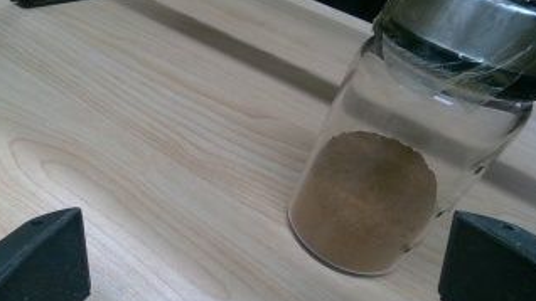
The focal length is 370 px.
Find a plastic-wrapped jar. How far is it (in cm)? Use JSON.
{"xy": [467, 54], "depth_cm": 9.5}
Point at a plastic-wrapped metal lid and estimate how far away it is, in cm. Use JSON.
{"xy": [513, 32], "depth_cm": 8.9}
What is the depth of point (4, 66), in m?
0.215
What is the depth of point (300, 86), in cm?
28.2
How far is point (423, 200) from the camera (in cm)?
12.7
